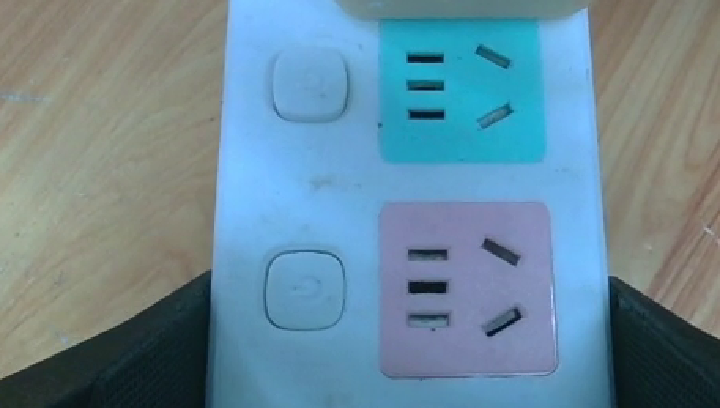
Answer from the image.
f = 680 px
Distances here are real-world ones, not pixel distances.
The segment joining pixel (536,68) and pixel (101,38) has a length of one hundred twelve millimetres.
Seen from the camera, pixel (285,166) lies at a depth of one hundred thirty-four millimetres.
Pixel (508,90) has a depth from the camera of one hundred thirty-four millimetres.
